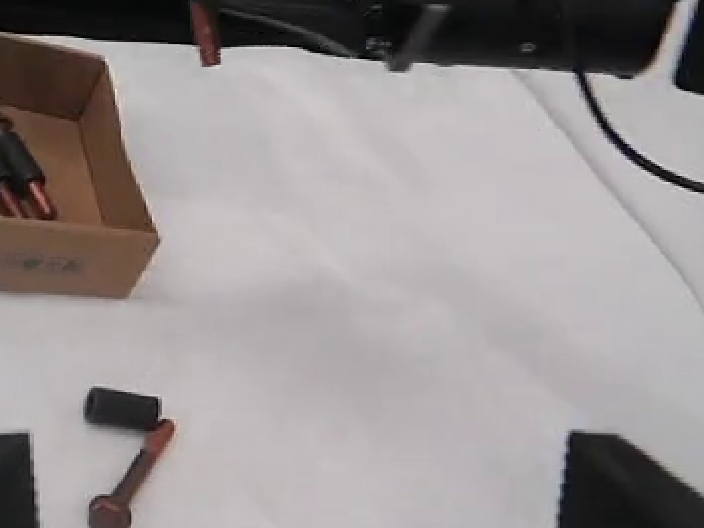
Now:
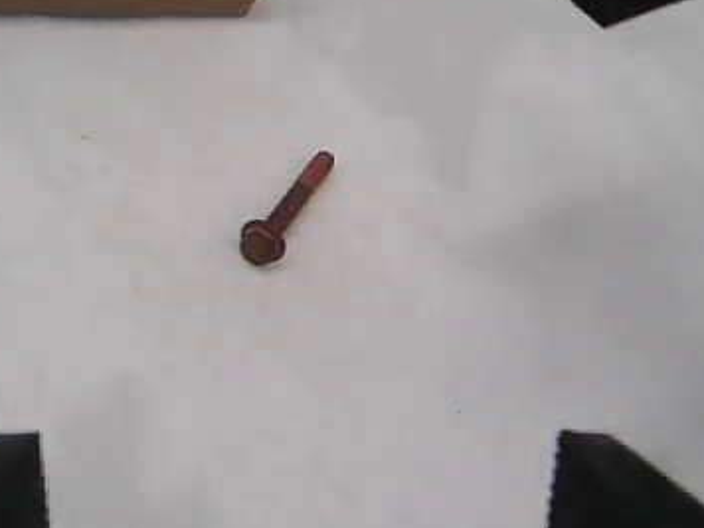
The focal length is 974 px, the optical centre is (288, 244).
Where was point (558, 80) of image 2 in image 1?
[397, 376]
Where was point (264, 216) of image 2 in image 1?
[111, 490]
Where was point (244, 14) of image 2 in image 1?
[123, 297]
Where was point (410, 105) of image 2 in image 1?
[263, 390]
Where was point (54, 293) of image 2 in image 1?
out of view
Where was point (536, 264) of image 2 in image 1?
out of view
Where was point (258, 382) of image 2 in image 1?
out of view
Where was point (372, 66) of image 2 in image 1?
[233, 351]
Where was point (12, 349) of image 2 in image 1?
out of view
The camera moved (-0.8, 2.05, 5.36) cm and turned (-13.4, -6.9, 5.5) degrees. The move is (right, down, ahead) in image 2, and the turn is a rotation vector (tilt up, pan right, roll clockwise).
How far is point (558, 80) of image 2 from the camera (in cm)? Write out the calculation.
In image 1: (397, 376)
Lens distortion: small
Without the rotation = (397, 376) rotated by (13.4, 6.9, -5.5) degrees = (519, 130)
Shift in y = 130 − 80 = 50 px
Pixels from centre = 130 − 244 = -114 px
Depth = (focal length × move down − pixels from centre × move ahead) / shift = (974 × 2.05 − (-114) × 5.36) / 50 = (1996.7 − (-611.04)) / 50 = 2607.74 / 50 = 52.2 cm
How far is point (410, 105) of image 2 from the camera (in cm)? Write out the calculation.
In image 1: (263, 390)
Lens distortion: small
Without the rotation = (263, 390) rotated by (13.4, 6.9, -5.5) degrees = (384, 157)
Shift in y = 157 − 105 = 52 px
Pixels from centre = 157 − 244 = -87 px
Depth = (focal length × move down − pixels from centre × move ahead) / shift = (974 × 2.05 − (-87) × 5.36) / 52 = (1996.7 − (-466.32)) / 52 = 2463.02 / 52 = 47.4 cm
